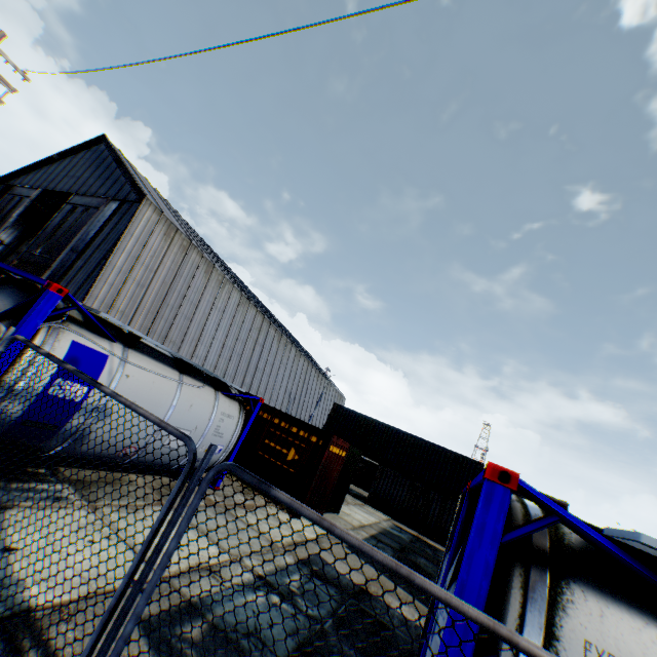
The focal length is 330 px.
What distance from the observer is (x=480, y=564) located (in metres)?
2.38

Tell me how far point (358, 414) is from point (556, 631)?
25746 millimetres

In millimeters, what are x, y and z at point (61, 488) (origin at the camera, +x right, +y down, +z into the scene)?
(-4722, 2819, 5801)

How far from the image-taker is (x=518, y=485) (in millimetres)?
2539

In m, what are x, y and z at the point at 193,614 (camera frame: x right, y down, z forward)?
(-1.75, 3.70, 4.25)

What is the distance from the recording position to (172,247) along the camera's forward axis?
2302 cm

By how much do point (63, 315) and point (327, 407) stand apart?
1933 inches

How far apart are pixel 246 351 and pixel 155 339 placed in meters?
10.5

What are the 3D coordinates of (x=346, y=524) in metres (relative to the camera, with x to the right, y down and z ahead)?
(0.78, 8.45, 14.20)

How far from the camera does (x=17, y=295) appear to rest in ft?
18.6

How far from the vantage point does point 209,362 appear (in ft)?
88.8

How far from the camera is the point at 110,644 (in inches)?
87.4

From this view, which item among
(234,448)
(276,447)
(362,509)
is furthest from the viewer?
(362,509)

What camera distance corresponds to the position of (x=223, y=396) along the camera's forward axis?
964 cm

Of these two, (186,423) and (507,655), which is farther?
(186,423)

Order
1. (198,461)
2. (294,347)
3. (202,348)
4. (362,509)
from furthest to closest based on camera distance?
(294,347) > (202,348) > (362,509) > (198,461)

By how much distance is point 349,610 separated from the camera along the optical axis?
643 centimetres

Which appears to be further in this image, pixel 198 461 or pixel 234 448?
pixel 234 448

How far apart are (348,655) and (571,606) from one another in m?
4.27

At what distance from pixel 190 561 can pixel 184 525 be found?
13.4ft

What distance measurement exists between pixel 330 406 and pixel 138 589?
2058 inches

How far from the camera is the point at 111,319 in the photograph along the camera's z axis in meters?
6.13
